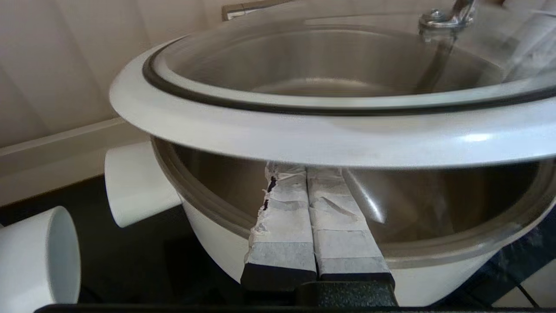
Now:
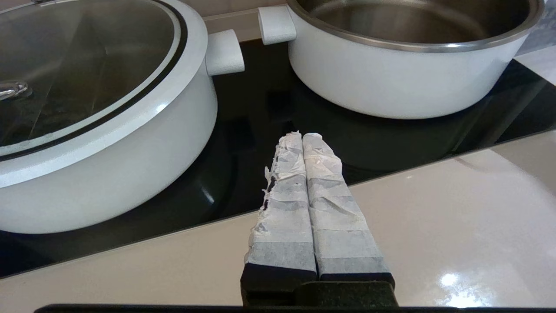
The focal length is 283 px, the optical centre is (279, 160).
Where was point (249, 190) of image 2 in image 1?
out of view
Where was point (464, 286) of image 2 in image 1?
out of view
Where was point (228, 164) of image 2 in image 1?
out of view
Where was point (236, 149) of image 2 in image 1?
out of view
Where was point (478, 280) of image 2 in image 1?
out of view
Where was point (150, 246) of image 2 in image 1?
out of view
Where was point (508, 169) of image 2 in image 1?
out of view
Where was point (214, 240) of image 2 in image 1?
out of view
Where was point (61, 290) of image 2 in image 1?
out of view
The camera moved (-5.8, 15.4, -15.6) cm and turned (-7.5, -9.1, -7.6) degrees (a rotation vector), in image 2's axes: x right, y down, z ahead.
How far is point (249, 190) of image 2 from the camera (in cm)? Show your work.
Match in image 1: out of view, so can't triangulate
Depth by eye ≈ 31.9 cm
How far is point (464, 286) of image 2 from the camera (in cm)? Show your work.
Match in image 1: out of view, so can't triangulate
Depth by eye ≈ 24.9 cm
